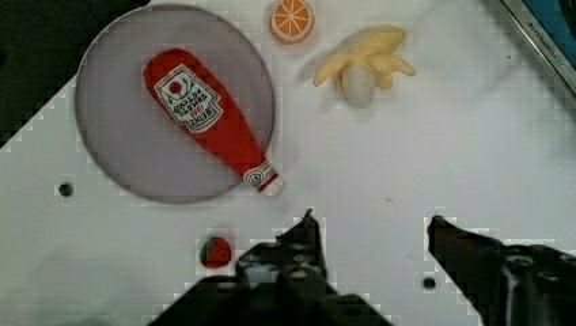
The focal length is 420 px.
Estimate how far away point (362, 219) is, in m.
0.531
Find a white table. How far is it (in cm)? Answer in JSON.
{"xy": [421, 156], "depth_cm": 54.1}
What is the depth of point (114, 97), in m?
0.492
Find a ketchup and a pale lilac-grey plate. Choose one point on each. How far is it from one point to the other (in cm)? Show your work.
Ketchup: at (204, 125), depth ≈ 48.3 cm
Pale lilac-grey plate: at (122, 136), depth ≈ 50.3 cm
Offset across the image ≈ 10.2 cm
Depth offset = 50.3 - 48.3 = 2.0 cm
Distance = sqrt(offset across the image^2 + depth offset^2) = sqrt(10.2^2 + 2.0^2) = 10.4 cm
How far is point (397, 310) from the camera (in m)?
0.522
